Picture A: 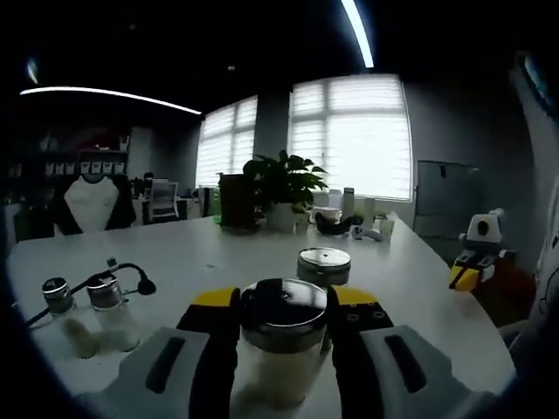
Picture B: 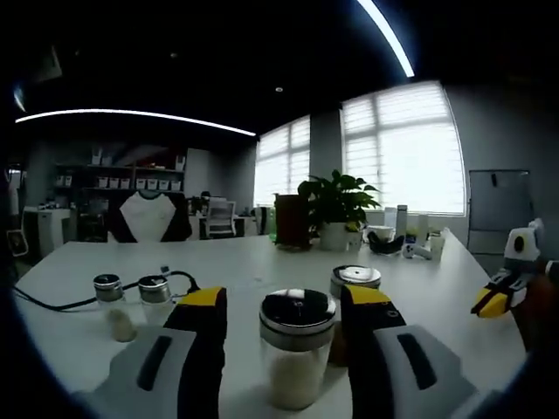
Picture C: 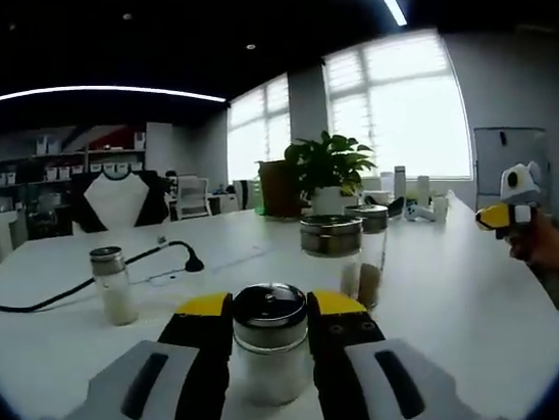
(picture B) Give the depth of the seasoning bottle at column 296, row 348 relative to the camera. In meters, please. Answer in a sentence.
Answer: The estimated depth of the seasoning bottle at column 296, row 348 from the camera is 0.09 m.
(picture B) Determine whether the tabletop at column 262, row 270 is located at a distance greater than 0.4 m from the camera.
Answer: yes
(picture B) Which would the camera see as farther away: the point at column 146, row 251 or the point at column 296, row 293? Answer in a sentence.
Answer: As for the point at column 146, row 251 and the point at column 296, row 293, the farther away is the point at column 146, row 251.
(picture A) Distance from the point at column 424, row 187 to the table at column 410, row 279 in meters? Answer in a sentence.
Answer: As the crow flies, the table at column 410, row 279 to the point at column 424, row 187 is 1.75 m.
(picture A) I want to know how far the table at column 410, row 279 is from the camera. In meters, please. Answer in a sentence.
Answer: Looking through the camera, the table at column 410, row 279 is about 0.33 m away.
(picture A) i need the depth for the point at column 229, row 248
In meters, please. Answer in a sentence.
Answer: The distance from the camera to the point at column 229, row 248 is 0.55 m.
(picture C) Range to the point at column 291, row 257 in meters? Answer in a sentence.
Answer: The depth of the point at column 291, row 257 is 0.45 m.
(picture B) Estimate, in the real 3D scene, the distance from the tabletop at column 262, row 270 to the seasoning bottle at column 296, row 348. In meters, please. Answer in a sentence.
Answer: As the crow flies, the tabletop at column 262, row 270 to the seasoning bottle at column 296, row 348 is 0.44 m.
